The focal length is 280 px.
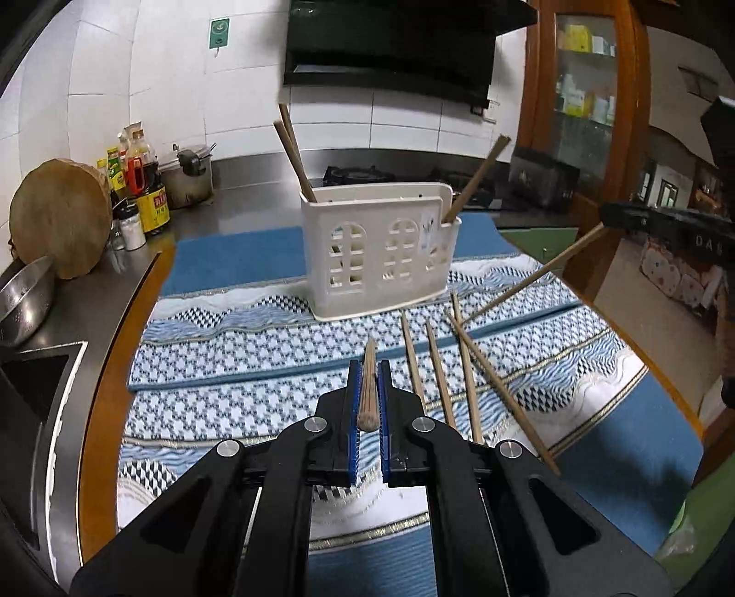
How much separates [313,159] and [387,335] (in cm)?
91.3

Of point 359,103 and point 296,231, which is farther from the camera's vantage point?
point 359,103

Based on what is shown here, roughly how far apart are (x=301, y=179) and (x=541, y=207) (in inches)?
44.07

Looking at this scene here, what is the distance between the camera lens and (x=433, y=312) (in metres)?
0.36

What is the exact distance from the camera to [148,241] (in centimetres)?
54.6

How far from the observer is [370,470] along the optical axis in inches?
7.67

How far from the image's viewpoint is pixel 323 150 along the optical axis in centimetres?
98.2

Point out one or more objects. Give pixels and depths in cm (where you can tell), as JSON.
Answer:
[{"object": "round wooden board", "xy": [58, 216]}, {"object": "wooden chopstick", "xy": [369, 390]}, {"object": "pot", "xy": [189, 178], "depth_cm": 68.4}, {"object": "metal bowl", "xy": [23, 294]}, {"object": "white holder", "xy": [376, 256], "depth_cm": 30.6}, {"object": "blue-and-white patterned cloth", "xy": [257, 349], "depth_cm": 28.6}]

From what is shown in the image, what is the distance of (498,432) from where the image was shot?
0.22m

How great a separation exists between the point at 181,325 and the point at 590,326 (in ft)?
1.96

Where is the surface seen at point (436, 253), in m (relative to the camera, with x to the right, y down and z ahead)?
(0.082, -0.054, 0.344)

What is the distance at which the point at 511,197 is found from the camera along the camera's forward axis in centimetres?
102.8

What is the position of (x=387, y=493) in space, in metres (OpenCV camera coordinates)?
(0.012, 0.151, 0.180)

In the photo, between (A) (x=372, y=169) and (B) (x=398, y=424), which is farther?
(A) (x=372, y=169)

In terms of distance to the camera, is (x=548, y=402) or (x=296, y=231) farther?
(x=296, y=231)

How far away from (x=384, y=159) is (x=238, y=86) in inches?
26.34

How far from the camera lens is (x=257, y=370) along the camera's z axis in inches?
10.40

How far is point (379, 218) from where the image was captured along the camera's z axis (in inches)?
10.94
